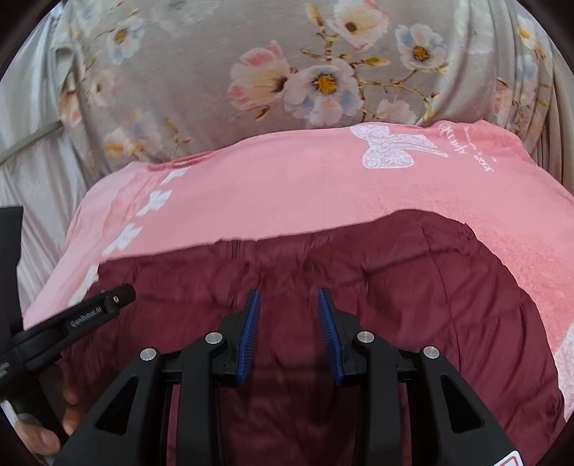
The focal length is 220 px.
Input: I wonder if the spot at pixel [139, 123] is further away from the camera than the spot at pixel [176, 221].
Output: yes
Input: How far off is the spot at pixel [139, 123] from the spot at pixel [131, 245]?
Output: Just about 45.7 cm.
Input: What's the depth of the spot at pixel [244, 124] in this frame?
Output: It's about 58.1 cm away.
Input: Please report the distance between the lens and the spot at pixel [131, 245].
Output: 37.8 cm, roughly.
Input: In this picture, how far from the camera is the spot at pixel [116, 242]?
Output: I'd estimate 40.3 cm.
Input: The spot at pixel [160, 280] is how far from the camera?
Output: Looks like 20.0 cm.
